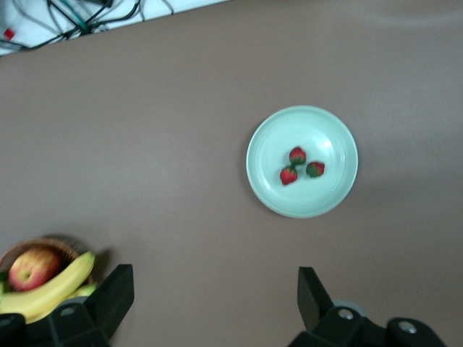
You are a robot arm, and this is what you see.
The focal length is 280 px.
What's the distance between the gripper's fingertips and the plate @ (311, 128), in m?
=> 0.416 m away.
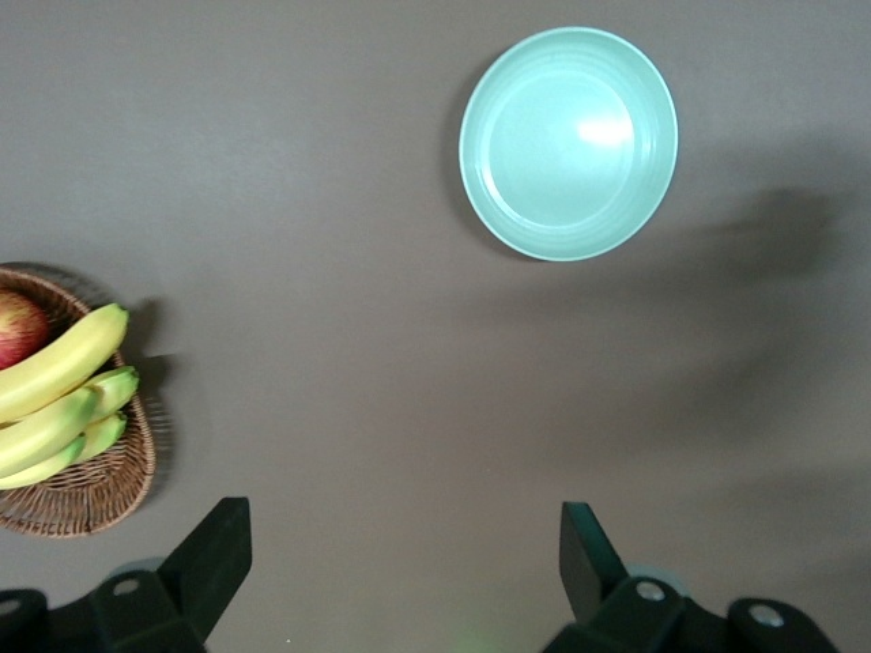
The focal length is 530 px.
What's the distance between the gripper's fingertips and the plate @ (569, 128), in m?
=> 0.426 m away.
